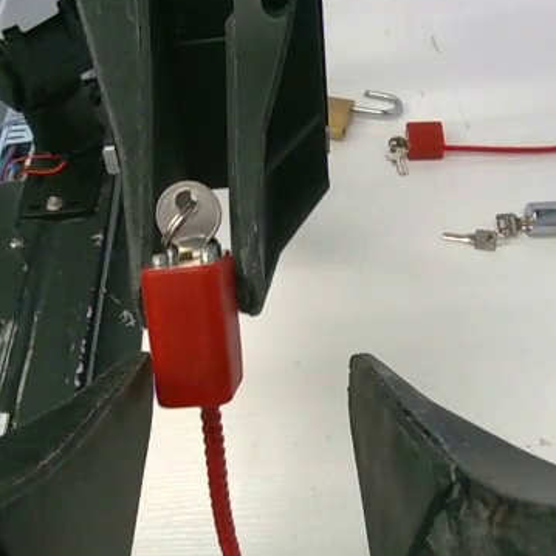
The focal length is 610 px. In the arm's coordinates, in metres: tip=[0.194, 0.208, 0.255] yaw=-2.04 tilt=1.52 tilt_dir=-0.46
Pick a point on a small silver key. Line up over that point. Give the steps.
Small silver key: pixel (483, 239)
Spot straight below the gripper: (250, 369)
Error right in the image ≈ 0.155 m
Error up in the image ≈ 0.241 m
Image right, in the arm's axes = (cos(yaw), sin(yaw)) = (cos(-2.04), sin(-2.04)) = (-0.452, -0.892)
Image up, in the arm's axes = (-sin(yaw), cos(yaw)) = (0.892, -0.452)
Move = error right × image right + error up × image up = 0.155 × (-0.452, -0.892) + 0.241 × (0.892, -0.452) = (0.145, -0.247) m
New position = tip + move = (0.194, 0.208) + (0.145, -0.247) = (0.339, -0.039) m
Distance to move = √(0.145² + (-0.247)²) = 0.286 m
Lined up already (within 0.02 m)? 0.286 ≥ 0.02, so no
